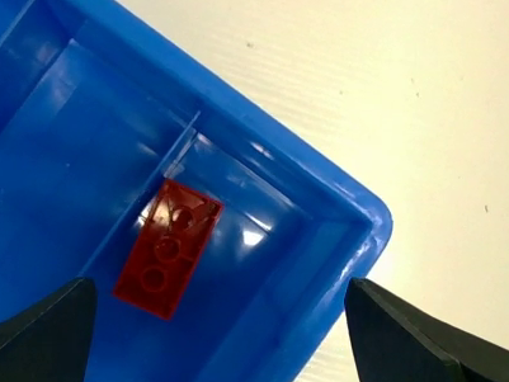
The camera depth at the blue bin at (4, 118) is 0.25 metres.
To reach the blue bin, the hand has to go left.
